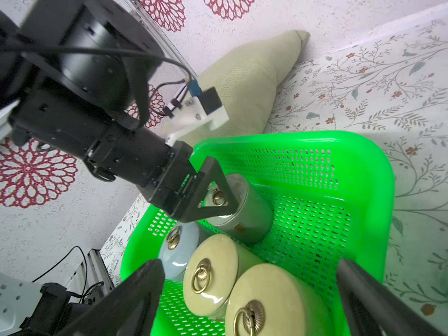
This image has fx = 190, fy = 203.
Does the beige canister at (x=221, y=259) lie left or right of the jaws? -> left
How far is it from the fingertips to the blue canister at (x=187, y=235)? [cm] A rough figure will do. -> approx. 20cm
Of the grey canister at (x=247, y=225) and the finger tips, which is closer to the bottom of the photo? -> the finger tips
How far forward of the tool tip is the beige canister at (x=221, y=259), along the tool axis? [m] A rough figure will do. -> approx. 0.08m
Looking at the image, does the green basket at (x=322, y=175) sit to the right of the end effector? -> yes
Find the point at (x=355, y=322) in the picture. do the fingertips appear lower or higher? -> higher
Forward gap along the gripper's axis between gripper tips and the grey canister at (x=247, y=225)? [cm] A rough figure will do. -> approx. 14cm
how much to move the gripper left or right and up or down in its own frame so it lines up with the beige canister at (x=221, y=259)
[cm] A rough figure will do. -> 3cm left; 9cm down
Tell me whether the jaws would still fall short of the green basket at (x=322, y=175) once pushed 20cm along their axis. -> no
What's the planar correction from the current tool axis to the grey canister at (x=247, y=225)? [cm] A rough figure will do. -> 1cm left; 10cm down
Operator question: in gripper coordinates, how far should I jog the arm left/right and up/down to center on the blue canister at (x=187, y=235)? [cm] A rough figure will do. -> 9cm left; 12cm down
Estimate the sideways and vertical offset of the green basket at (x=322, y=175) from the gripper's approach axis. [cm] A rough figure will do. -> 10cm right; 4cm down
